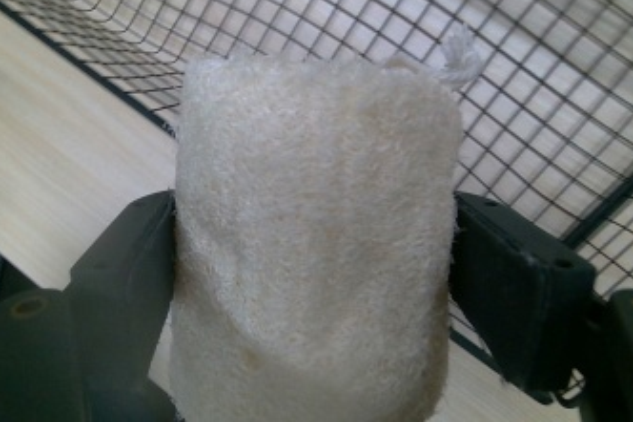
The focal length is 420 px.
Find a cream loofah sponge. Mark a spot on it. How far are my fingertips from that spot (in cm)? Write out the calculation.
Where the fingertips would meet: at (304, 216), depth ≈ 11.2 cm
Cream loofah sponge: at (311, 241), depth ≈ 7.6 cm
Forward = object depth - fingertip depth = 7.6 - 11.2 = -3.6 cm
Right of the fingertips ≈ -0.2 cm
Down from the fingertips ≈ 0.2 cm
Distance = √(forward² + right² + down²) = √((-3.6)² + (-0.2)² + 0.2²) = 3.6 cm
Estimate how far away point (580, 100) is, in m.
0.187
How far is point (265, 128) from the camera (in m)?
0.074
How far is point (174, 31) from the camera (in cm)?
24.2
